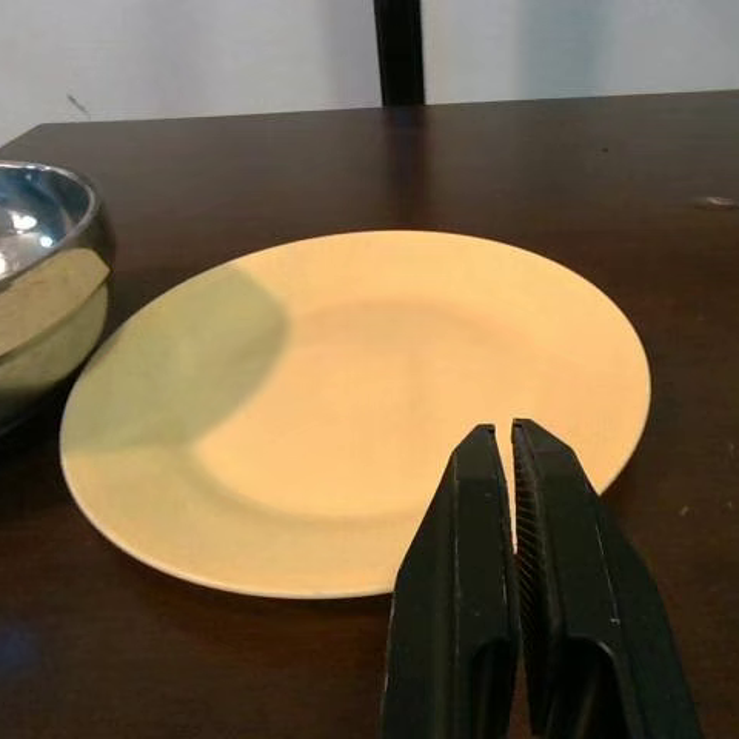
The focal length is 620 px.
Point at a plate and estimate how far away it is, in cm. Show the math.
Location: (262, 430)
Edge pixels: (96, 526), (597, 288)
Apparent span = √((597 - 96)² + (526 - 288)²) = 555 px
Physical span ≈ 20.6 cm
Distance from the camera = focal length · physical span / apparent span = 620 · 20.6 / 555 = 23.0 cm
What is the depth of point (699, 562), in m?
0.181
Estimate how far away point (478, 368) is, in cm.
25.6
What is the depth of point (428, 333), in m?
0.275
